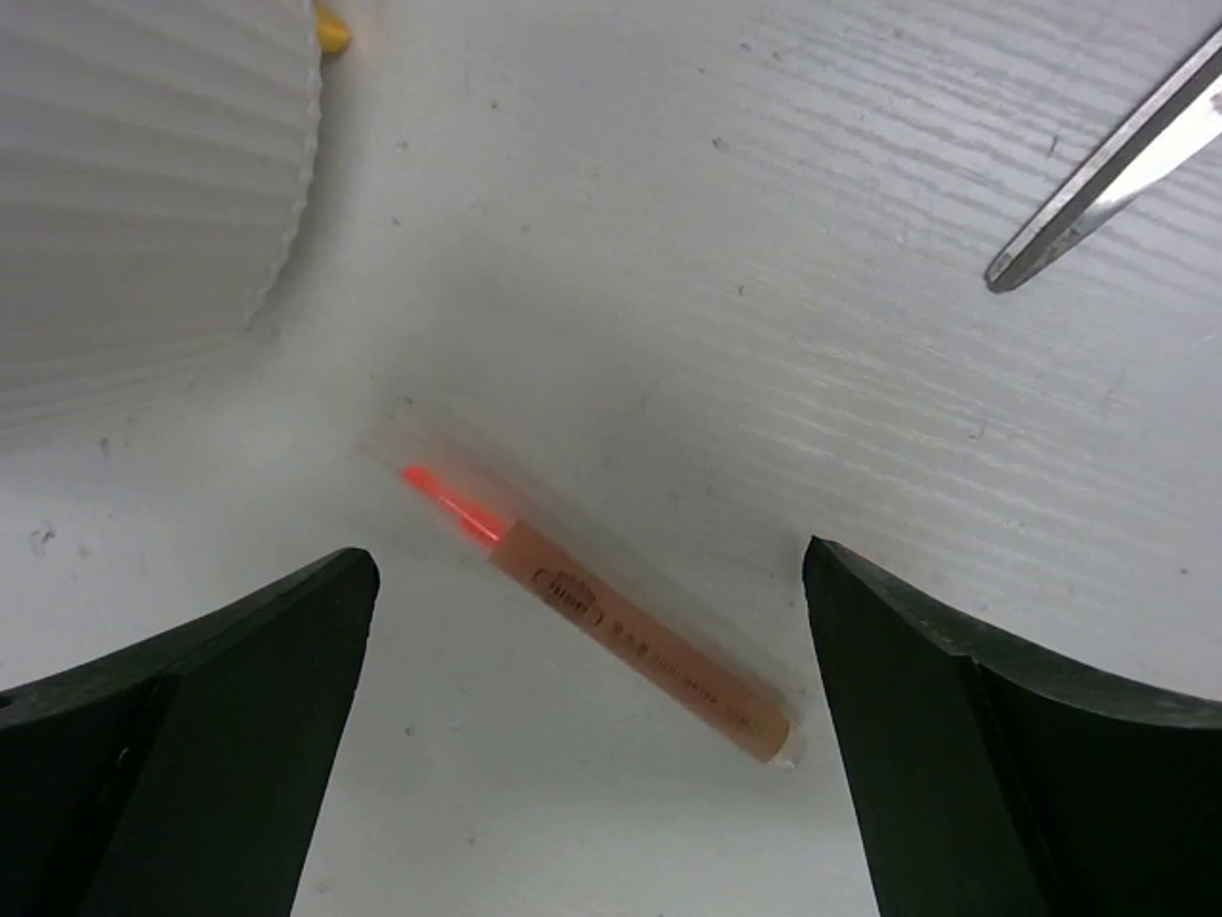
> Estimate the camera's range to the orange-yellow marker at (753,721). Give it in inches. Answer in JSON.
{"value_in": 6.7}
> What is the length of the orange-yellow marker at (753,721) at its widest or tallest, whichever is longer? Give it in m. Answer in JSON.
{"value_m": 0.106}
